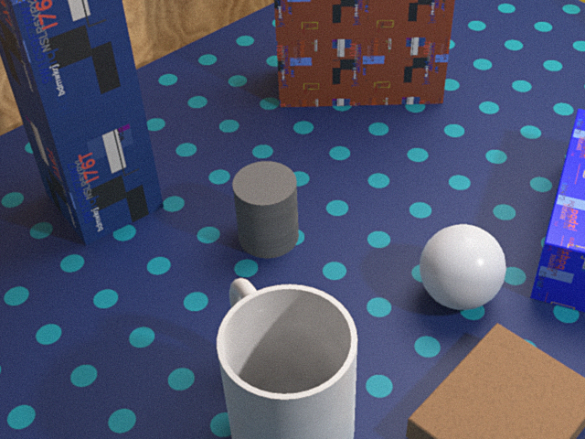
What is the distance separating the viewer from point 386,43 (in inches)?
27.03

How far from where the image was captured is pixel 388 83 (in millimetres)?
715

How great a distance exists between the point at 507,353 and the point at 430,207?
0.509 ft

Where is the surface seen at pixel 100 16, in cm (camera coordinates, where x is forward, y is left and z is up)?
(52.2, 11.8, 12.4)

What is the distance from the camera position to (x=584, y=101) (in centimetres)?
72.7

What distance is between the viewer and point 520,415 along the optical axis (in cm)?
49.2

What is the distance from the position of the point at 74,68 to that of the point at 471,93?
1.178 ft

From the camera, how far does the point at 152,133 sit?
0.72 m

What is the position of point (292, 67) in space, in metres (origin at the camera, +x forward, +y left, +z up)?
(0.704, 0.000, 0.126)

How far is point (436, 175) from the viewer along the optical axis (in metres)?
0.67

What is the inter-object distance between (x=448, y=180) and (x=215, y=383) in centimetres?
25.1

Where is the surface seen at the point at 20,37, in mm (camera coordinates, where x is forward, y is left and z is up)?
(503, 160, 107)

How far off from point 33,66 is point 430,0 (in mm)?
311

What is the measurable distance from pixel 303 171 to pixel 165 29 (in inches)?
9.35

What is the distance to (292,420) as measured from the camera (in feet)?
1.44

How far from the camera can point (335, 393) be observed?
1.434ft

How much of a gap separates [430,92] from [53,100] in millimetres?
327

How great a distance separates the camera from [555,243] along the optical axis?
1.764 feet
